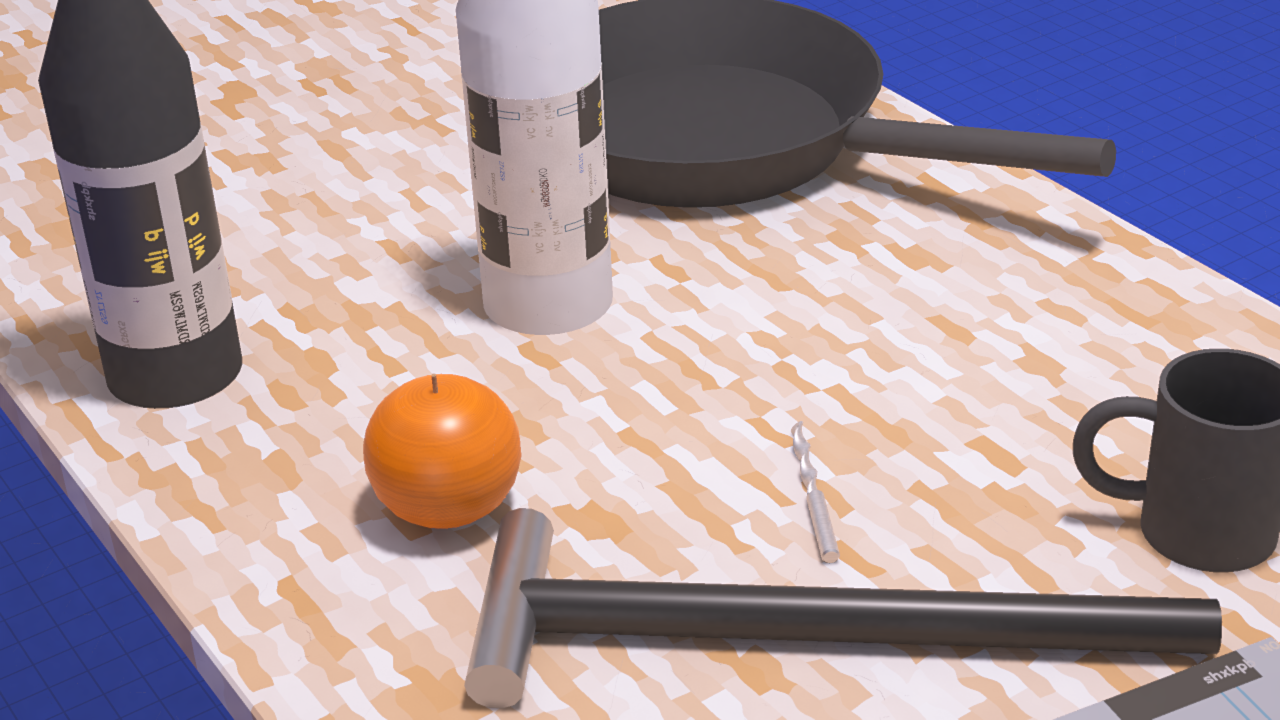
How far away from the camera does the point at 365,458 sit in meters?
1.002

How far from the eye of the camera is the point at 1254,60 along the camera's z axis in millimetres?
3449

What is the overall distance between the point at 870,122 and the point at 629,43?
0.750ft

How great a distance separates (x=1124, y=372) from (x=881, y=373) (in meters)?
0.132

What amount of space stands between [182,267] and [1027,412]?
0.453 m

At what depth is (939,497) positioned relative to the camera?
3.376 feet

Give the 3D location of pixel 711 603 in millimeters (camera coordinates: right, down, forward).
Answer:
(33, 111, 934)

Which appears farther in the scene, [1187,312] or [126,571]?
[1187,312]

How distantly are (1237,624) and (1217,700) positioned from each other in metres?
0.134

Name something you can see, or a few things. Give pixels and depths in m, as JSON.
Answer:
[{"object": "pan", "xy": [769, 102], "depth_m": 1.376}]

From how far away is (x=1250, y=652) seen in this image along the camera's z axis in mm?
842

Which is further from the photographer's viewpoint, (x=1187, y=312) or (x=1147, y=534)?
(x=1187, y=312)

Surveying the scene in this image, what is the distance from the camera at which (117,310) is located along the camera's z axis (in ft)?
3.550

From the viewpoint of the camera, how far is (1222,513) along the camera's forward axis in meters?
0.955

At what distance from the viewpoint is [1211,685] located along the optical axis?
82.7 cm

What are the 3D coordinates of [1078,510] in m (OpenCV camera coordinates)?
(0.218, 0.075, 1.017)

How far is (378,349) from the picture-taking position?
3.792ft

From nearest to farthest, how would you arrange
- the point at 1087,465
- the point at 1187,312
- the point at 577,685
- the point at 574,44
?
the point at 577,685 → the point at 1087,465 → the point at 574,44 → the point at 1187,312
